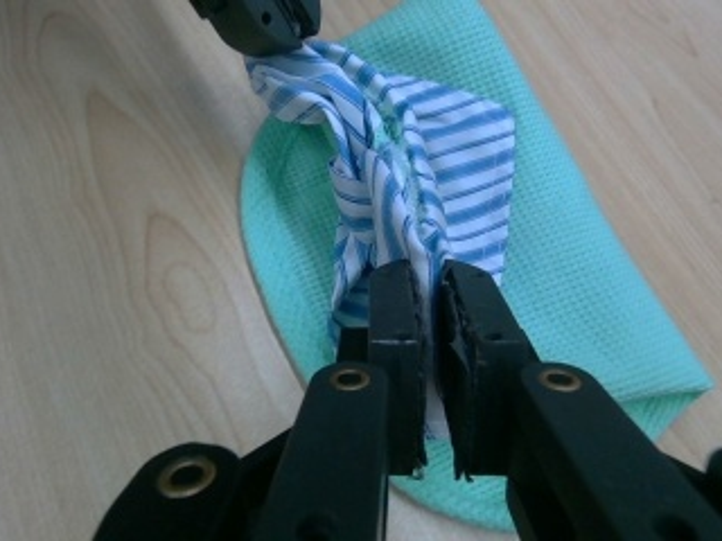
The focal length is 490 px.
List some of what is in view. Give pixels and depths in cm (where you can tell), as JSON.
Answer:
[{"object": "green cloth", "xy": [585, 305], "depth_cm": 16.1}, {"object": "striped cloth", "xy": [416, 170]}]

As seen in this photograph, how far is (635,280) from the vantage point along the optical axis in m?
0.166

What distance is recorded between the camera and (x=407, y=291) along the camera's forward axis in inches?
3.26

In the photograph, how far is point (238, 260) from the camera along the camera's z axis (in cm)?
16.4

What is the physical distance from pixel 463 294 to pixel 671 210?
0.556 feet

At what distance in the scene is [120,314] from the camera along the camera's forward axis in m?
0.151

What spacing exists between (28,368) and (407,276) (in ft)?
0.386

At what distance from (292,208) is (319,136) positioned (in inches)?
1.12

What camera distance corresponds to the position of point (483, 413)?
7.1 cm

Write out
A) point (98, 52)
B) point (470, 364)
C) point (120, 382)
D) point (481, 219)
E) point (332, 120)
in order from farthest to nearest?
1. point (98, 52)
2. point (481, 219)
3. point (120, 382)
4. point (332, 120)
5. point (470, 364)

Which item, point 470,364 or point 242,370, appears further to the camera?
point 242,370

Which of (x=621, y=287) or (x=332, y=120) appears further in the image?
(x=621, y=287)

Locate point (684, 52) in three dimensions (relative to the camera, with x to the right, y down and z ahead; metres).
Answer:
(0.172, -0.116, 0.250)

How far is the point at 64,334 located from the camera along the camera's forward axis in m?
0.146

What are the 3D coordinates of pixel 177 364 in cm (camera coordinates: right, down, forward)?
(-5.4, 2.8, 14.7)

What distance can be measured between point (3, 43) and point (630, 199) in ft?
0.826

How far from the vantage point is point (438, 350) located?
88mm

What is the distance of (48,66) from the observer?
18.4cm
